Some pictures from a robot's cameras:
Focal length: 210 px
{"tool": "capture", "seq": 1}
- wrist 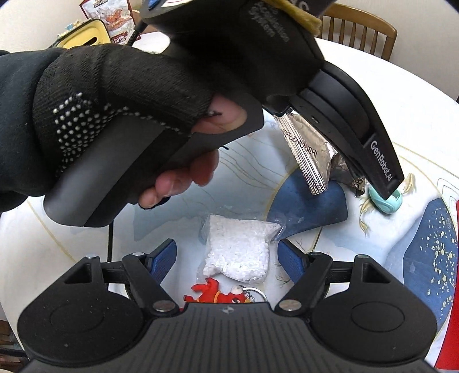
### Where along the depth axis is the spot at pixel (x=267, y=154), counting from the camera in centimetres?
approx. 22.2 centimeters

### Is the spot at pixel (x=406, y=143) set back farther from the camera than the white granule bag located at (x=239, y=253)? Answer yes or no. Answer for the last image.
yes

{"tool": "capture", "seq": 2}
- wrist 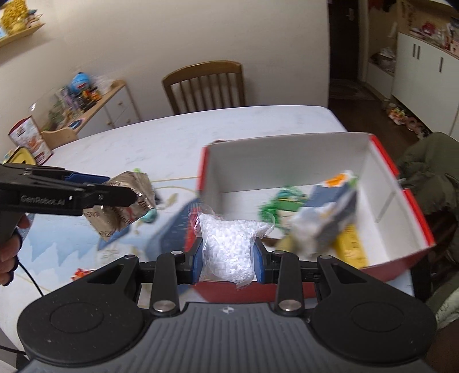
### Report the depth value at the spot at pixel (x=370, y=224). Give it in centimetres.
approx. 29.8 centimeters

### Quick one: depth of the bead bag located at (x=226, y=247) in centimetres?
approx. 13.8 centimeters

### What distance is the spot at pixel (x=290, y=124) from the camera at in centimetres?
approx. 52.3 centimeters

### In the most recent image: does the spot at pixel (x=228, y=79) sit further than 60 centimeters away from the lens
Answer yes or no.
yes

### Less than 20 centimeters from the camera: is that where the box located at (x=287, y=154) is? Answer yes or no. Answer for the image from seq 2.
no

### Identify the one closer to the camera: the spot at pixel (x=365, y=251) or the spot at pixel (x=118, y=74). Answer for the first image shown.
the spot at pixel (x=118, y=74)

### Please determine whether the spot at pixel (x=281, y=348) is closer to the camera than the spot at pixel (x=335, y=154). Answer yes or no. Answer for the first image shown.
yes

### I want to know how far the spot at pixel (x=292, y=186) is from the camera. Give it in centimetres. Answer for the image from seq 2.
approx. 38.1 centimeters

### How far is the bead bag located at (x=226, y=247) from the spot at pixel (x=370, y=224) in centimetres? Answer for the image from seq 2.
approx. 28.9 centimeters

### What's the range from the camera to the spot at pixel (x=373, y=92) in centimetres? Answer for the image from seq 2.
approx. 209.4 centimeters

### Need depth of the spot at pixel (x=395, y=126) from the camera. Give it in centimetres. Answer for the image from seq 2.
approx. 164.6 centimeters

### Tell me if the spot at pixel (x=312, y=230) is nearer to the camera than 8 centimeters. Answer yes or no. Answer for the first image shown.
no

